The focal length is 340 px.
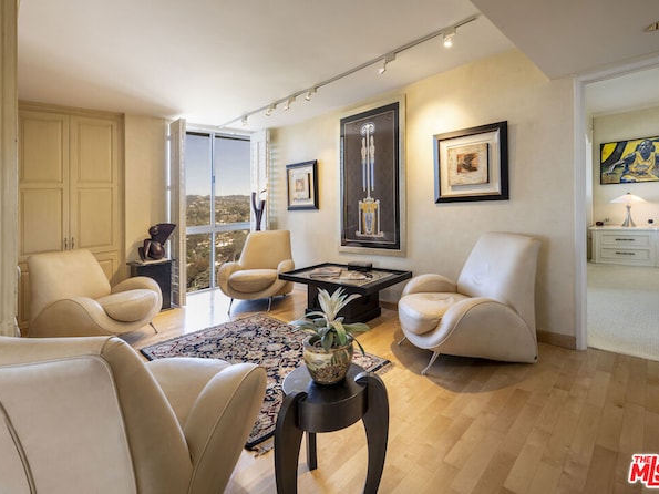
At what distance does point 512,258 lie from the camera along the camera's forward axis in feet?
9.26

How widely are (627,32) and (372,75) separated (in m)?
2.12

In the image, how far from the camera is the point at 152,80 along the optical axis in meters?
3.57

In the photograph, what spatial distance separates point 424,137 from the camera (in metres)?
3.88

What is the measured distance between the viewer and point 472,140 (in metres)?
3.47

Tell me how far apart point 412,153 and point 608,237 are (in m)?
5.18

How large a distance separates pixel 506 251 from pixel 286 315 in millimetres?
2518

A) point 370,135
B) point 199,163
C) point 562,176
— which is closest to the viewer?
point 562,176

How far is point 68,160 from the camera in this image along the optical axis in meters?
4.21

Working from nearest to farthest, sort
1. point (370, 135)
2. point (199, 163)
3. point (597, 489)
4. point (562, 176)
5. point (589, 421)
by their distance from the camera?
1. point (597, 489)
2. point (589, 421)
3. point (562, 176)
4. point (370, 135)
5. point (199, 163)

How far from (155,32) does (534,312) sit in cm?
387

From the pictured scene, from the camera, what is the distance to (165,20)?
8.25 feet

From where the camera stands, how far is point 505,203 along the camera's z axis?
10.8ft

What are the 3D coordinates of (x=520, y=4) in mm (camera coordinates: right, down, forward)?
(1089, -1383, 1915)

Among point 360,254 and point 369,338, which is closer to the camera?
point 369,338

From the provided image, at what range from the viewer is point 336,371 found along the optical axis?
1.34 meters

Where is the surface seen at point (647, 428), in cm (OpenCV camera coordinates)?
(178, 101, 187)

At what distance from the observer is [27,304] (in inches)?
152

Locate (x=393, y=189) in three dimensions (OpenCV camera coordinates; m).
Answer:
(0.80, -0.71, 4.15)

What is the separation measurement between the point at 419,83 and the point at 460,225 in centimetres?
171

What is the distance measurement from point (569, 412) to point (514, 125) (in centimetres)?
248

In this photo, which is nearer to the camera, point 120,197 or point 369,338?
point 369,338

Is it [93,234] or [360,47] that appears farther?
[93,234]
